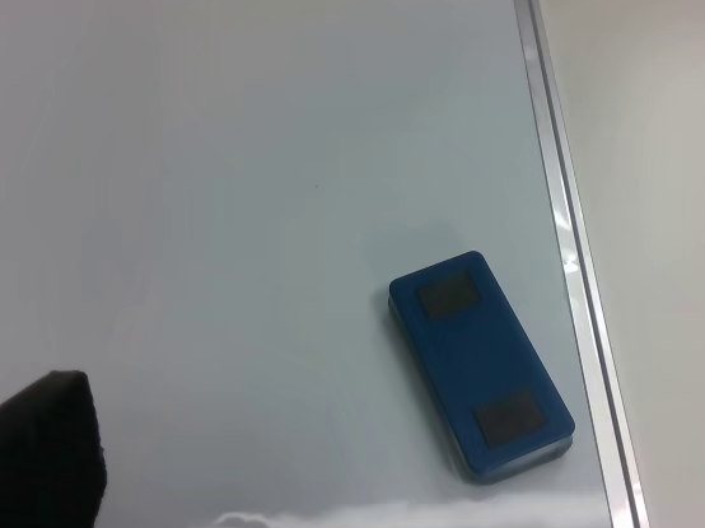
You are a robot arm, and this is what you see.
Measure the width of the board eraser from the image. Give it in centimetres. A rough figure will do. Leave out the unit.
6
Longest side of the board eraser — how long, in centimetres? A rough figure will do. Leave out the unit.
11
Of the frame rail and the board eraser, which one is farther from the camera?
frame rail
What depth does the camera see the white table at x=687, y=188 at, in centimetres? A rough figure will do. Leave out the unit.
48
